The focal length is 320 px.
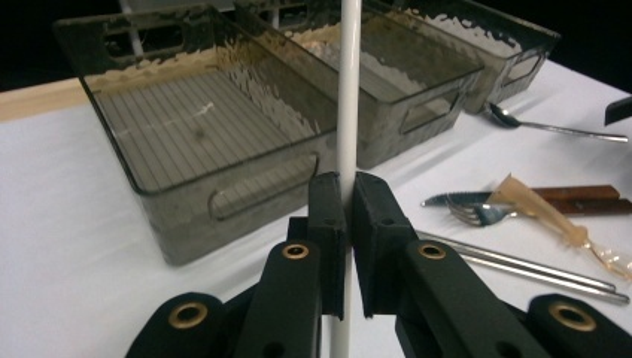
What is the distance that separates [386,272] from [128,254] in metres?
0.216

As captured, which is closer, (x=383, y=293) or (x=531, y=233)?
(x=383, y=293)

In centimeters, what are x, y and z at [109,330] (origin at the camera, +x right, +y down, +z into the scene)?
(-12.5, 9.2, 19.4)

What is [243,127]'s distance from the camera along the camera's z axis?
335 millimetres

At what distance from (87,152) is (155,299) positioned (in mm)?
165

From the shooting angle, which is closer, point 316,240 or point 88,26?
point 316,240

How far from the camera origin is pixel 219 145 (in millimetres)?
313

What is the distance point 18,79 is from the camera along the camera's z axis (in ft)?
4.342

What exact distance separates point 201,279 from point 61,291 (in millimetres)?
87

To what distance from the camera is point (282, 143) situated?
32.4 cm

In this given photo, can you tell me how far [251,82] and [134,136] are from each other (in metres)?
0.130

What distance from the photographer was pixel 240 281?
22.5 centimetres

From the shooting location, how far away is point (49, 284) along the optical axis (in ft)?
0.686

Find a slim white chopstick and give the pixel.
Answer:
(348, 90)

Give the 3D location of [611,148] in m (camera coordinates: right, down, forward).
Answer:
(0.355, -0.037, 0.385)

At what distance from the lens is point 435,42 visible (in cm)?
35.7

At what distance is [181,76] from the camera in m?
0.386

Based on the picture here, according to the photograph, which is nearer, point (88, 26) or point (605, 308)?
point (605, 308)
